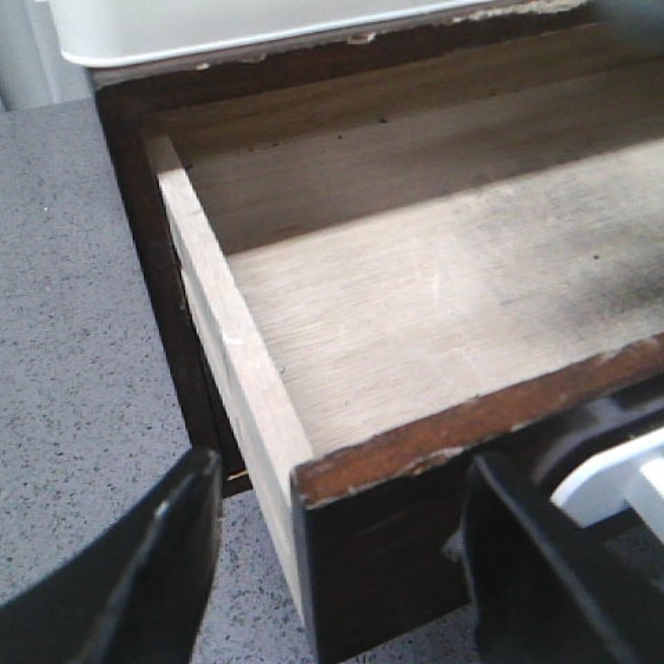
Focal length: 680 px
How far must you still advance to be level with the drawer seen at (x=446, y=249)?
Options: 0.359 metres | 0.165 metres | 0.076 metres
0.165 metres
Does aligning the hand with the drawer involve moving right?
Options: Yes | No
Yes
